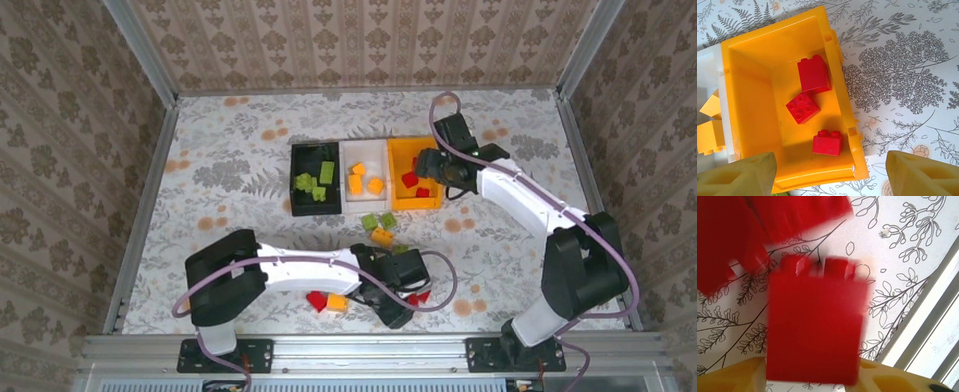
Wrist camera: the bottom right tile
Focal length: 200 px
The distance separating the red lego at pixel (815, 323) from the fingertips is 3 cm.
